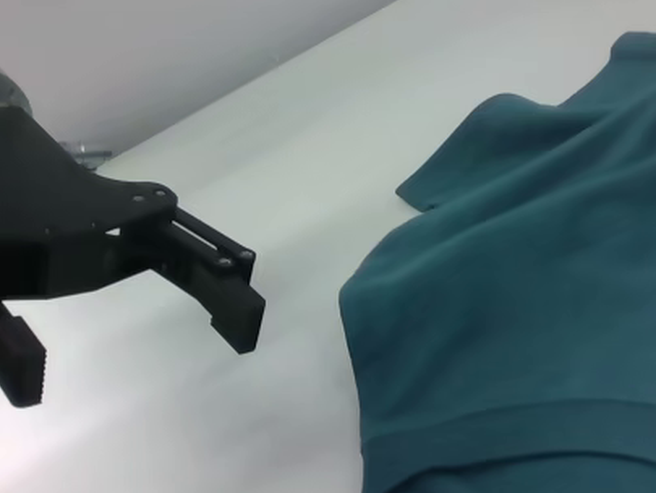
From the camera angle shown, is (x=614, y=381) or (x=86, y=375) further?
(x=86, y=375)

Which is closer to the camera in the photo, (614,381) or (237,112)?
(614,381)

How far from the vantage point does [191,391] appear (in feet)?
1.50

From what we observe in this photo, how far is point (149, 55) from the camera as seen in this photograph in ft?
2.69

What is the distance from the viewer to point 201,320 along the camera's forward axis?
1.668 ft

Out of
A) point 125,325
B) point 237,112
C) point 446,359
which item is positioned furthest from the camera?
point 237,112

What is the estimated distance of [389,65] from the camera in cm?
69.5

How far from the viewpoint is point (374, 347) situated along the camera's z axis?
0.41 meters

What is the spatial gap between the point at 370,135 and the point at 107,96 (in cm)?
29.7

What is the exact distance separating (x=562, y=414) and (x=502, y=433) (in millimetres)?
21

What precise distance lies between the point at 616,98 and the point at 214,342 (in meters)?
0.24

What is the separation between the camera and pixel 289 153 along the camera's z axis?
642mm

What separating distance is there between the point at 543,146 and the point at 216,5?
40.9 cm

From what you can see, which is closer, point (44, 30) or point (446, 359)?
point (446, 359)

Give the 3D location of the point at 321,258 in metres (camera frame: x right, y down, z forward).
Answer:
(-0.003, 0.006, 0.510)

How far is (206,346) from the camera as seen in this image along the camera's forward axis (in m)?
0.49

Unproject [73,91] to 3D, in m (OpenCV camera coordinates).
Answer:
(-0.210, -0.128, 0.803)

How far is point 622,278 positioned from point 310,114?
338 mm

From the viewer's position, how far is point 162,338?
1.678 feet

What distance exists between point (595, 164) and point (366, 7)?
43.9 centimetres

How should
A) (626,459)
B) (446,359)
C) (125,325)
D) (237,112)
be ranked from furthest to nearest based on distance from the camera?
(237,112), (125,325), (446,359), (626,459)

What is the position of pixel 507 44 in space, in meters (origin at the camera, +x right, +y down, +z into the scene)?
(0.115, -0.129, 0.633)

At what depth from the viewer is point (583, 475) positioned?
31.9 cm
